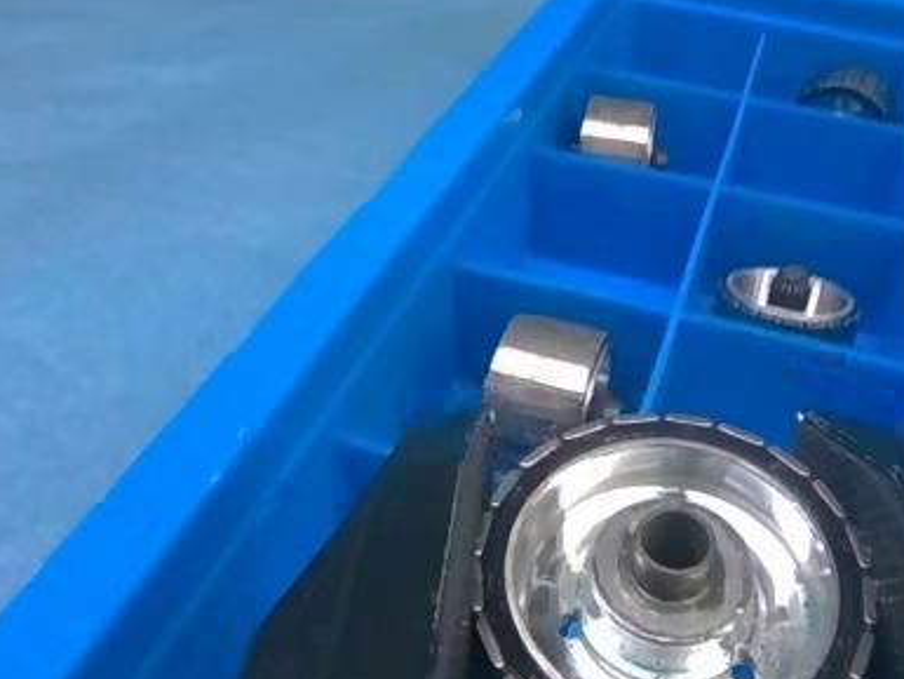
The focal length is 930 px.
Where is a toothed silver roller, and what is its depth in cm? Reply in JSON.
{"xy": [679, 590], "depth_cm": 7.4}
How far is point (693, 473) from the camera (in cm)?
8.4
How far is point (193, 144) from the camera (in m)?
0.319
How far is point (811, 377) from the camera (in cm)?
19.3
